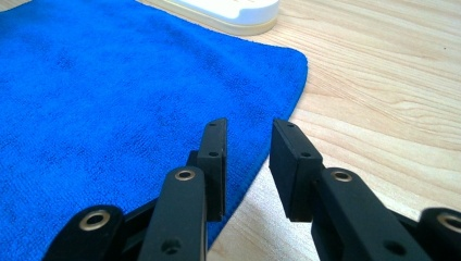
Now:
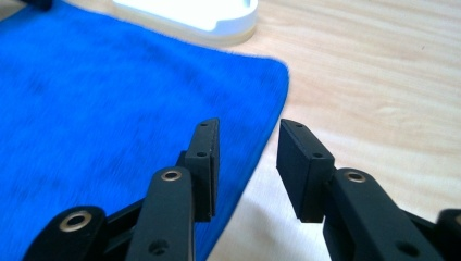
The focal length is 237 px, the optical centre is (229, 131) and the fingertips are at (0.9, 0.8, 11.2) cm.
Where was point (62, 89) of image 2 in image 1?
[88, 65]
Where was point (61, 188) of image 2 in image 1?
[86, 156]
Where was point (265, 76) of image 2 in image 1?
[285, 65]
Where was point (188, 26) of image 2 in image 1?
[212, 13]
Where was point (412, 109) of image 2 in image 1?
[430, 105]
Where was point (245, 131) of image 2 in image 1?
[262, 116]
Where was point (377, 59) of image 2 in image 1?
[398, 56]
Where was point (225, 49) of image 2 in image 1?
[246, 37]
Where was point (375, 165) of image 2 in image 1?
[389, 158]
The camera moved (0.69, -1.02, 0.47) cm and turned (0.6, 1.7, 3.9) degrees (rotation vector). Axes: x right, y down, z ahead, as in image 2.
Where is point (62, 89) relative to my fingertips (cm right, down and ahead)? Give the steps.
Match in image 1: (88, 65)
Lens distortion: small
With the camera's turn undone = (88, 65) rotated by (-0.6, -1.7, -3.9) degrees = (75, 77)
Shift in x = 75 - 62 = 13 px
Pixels from centre = 75 - 229 = -154 px
Depth = (focal length × move right - pixels from centre × move ahead) / shift = (237 × 0.69 - (-154) × 0.47) / 13 = (163.53 - (-72.38)) / 13 = 235.91 / 13 = 18.1 cm
Right of the camera ≈ -12.9 cm
Down from the camera ≈ -3.2 cm
Offset = (right, down, depth) - fingertips = (-12.9, -3.2, 18.1) - (0.9, 0.8, 11.2) = (-13.8, -4.0, 6.9) cm
Between the fingers? no
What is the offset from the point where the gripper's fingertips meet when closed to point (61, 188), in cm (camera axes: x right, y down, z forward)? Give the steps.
Match in image 1: (86, 156)
Lens distortion: small
With the camera's turn undone = (86, 156) rotated by (-0.6, -1.7, -3.9) degrees = (78, 169)
Shift in y = 169 - 188 = -19 px
Pixels from centre = 169 - 131 = 38 px
Depth = (focal length × move down - pixels from centre × move ahead) / shift = (237 × (-1.02) - 38 × 0.47) / (-19) = (-241.74 - 17.86) / (-19) = -259.6 / (-19) = 13.7 cm
Right of the camera = (x - centre x) × depth / focal length = (61 - 229) × 13.7 / 237 = -9.7 cm
Down from the camera = (y - centre y) × depth / focal length = (188 - 131) × 13.7 / 237 = 3.3 cm
Offset = (right, down, depth) - fingertips = (-9.7, 3.3, 13.7) - (0.9, 0.8, 11.2) = (-10.6, 2.5, 2.5) cm
Between the fingers? no
